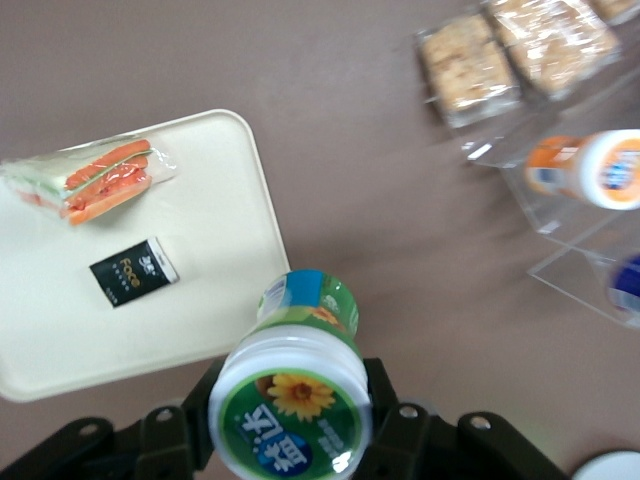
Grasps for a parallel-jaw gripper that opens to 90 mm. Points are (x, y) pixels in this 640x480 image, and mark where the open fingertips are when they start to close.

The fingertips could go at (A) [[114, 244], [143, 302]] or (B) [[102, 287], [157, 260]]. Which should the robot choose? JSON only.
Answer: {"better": "A", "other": "finger_hits_object"}

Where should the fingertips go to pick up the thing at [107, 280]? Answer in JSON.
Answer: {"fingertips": [[122, 239], [155, 298]]}

